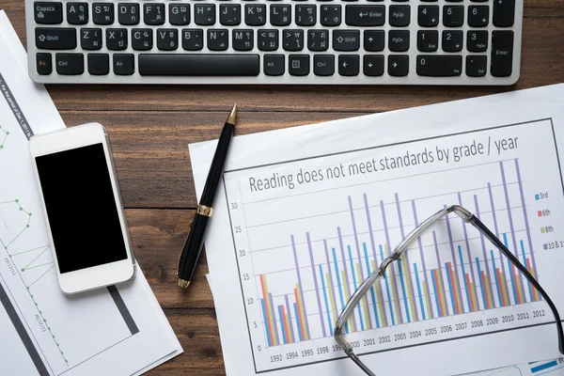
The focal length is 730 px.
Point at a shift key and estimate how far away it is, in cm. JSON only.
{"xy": [55, 39], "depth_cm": 53.2}
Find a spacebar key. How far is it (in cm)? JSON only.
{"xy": [198, 65], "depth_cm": 53.8}
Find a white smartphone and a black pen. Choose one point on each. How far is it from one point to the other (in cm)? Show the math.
White smartphone: pixel (82, 208), depth ~ 55.3 cm
Black pen: pixel (205, 206), depth ~ 54.9 cm
Offset in the image plane ~ 9.4 cm
Depth offset = 55.3 - 54.9 = 0.4 cm
Straight-line distance = sqrt(offset in the image plane**2 + depth offset**2) = sqrt(9.4**2 + 0.4**2) = 9.4 cm
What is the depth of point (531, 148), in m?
0.56
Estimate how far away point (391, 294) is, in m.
0.56
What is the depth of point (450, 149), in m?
0.56
